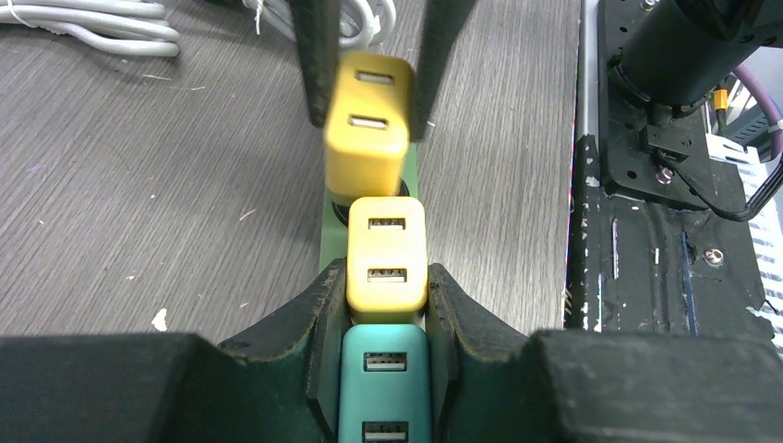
**If a cord tied at the lens exactly reached the teal boxy USB plug at x=384, y=371, would it be too short for the green power strip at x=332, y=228?**
Yes.

**Under the convention that brightness falls off with distance from the lens in a depth image, which object shows up more dimly, the teal boxy USB plug at x=384, y=371 or the green power strip?**
The green power strip.

**With y growing downward, would a filter keeping objects whose y is greater than the y of the teal boxy USB plug at x=384, y=371 keep the green power strip?**
No.

